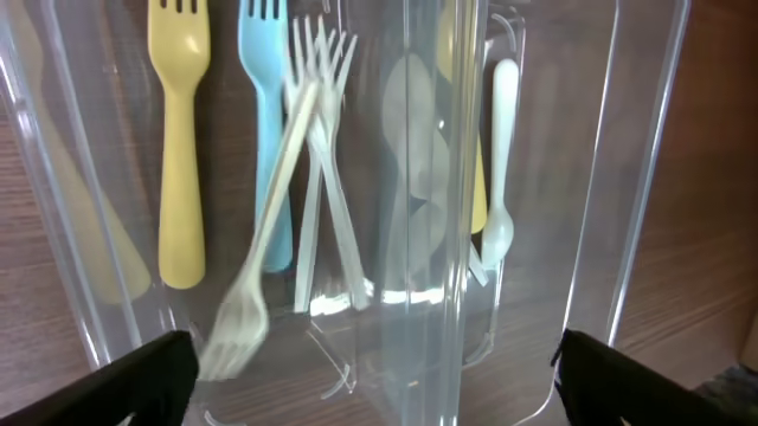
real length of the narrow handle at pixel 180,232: 0.102 meters
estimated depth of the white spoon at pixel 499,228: 0.306 meters
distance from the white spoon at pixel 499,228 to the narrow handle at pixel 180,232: 0.226 meters
